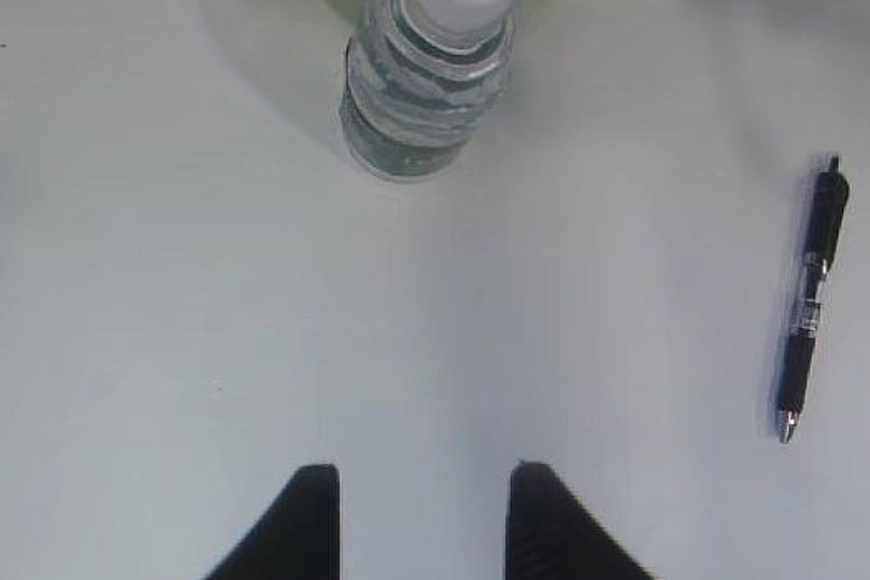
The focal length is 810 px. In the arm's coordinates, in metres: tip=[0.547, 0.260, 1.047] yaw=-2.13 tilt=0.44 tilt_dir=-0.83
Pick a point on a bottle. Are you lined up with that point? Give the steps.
Bottle: pixel (428, 53)
Going straight down, the gripper lands at: (346, 412)
Gap right in the image ~ 0.018 m
Gap up in the image ~ 0.124 m
Image right, in the arm's axes = (cos(yaw), sin(yaw)) = (cos(-2.13), sin(-2.13)) = (-0.531, -0.848)
Image up, in the arm's axes = (-sin(yaw), cos(yaw)) = (0.848, -0.531)
Move = gap right * image right + gap up * image up = 0.018 * (-0.531, -0.848) + 0.124 * (0.848, -0.531) = (0.096, -0.081) m
New position = tip + move = (0.547, 0.260) + (0.096, -0.081) = (0.643, 0.179) m
Length of the move = sqrt(0.096**2 + (-0.081)**2) = 0.126 m
Lined up (within 0.02 m)? 0.126 >= 0.02, so no
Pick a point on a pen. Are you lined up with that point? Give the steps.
Pen: pixel (832, 188)
Going straight down, the gripper lands at: (346, 412)
Gap right in the image ~ 0.244 m
Gap up in the image ~ 0.113 m
Image right, in the arm's axes = (cos(yaw), sin(yaw)) = (cos(-2.13), sin(-2.13)) = (-0.531, -0.848)
Image up, in the arm's axes = (-sin(yaw), cos(yaw)) = (0.848, -0.531)
Move = gap right * image right + gap up * image up = 0.244 * (-0.531, -0.848) + 0.113 * (0.848, -0.531) = (-0.034, -0.267) m
New position = tip + move = (0.547, 0.260) + (-0.034, -0.267) = (0.513, -0.007) m
Length of the move = sqrt((-0.034)**2 + (-0.267)**2) = 0.269 m
Lined up (within 0.02 m)? 0.269 >= 0.02, so no
